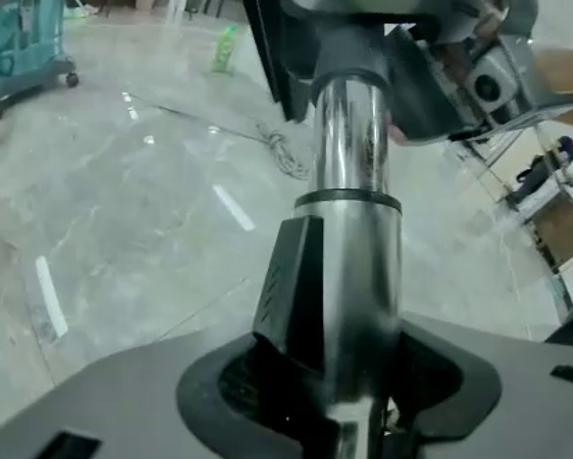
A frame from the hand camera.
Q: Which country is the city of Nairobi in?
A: Nairobi is in Kenya.
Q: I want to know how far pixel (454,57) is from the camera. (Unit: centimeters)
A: Depth: 9 cm.
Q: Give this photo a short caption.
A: Shiny metal tube above a glossy floor
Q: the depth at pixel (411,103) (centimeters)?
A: I'd say 11 cm.
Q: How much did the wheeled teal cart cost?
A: Can't tell from the photo
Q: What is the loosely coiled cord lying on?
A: The shiny tiled floor
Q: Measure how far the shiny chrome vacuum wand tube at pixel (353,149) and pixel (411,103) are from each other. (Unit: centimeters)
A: Roughly 8 cm.
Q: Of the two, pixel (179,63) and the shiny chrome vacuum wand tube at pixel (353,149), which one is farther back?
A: Pixel (179,63) is farther.
